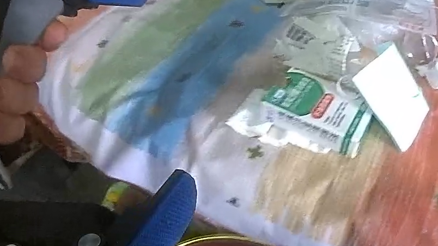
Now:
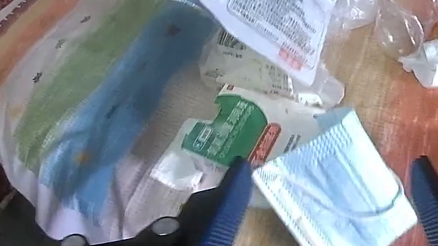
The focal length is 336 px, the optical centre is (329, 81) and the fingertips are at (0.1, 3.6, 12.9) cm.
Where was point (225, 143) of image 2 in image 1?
[294, 101]
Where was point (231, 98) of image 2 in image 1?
[297, 75]
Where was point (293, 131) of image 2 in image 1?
[342, 100]
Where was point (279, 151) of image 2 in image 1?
[332, 111]
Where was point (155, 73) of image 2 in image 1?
[223, 53]
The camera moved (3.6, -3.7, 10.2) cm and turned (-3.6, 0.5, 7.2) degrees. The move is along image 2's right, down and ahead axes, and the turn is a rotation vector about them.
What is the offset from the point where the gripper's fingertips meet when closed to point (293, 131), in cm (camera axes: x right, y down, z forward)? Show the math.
Same point in image 1: (342, 100)
Lens distortion: small
Without the rotation = (342, 100) rotated by (3.6, -0.5, -7.2) degrees = (340, 77)
Shift in y = 77 - 131 = -54 px
Pixels from centre = 77 - 81 = -4 px
Depth = (focal length * move down - pixels from centre * move ahead) / shift = (336 * (-3.7) - (-4) * 10.2) / (-54) = (-1243.2 - (-40.8)) / (-54) = -1202.4 / (-54) = 22.3 cm
Right of the camera = (x - centre x) * depth / focal length = (293 - 329) * 22.3 / 336 = -2.4 cm
Down from the camera = (y - centre y) * depth / focal length = (131 - 81) * 22.3 / 336 = 3.3 cm
From the fingertips = (right, down, depth) - fingertips = (-2.4, 3.3, 22.3) - (0.1, 3.6, 12.9) = (-2.5, -0.3, 9.4) cm
Between the fingers? no
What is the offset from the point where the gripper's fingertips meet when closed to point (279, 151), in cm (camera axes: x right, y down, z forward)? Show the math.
Same point in image 1: (332, 111)
Lens distortion: small
Without the rotation = (332, 111) rotated by (3.6, -0.5, -7.2) degrees = (331, 89)
Shift in y = 89 - 151 = -62 px
Pixels from centre = 89 - 81 = 8 px
Depth = (focal length * move down - pixels from centre * move ahead) / shift = (336 * (-3.7) - 8 * 10.2) / (-62) = (-1243.2 - 81.6) / (-62) = -1324.8 / (-62) = 21.4 cm
Right of the camera ≈ -3.3 cm
Down from the camera ≈ 4.6 cm
From the fingertips = (right, down, depth) - fingertips = (-3.3, 4.6, 21.4) - (0.1, 3.6, 12.9) = (-3.4, 1.0, 8.5) cm
Between the fingers? no
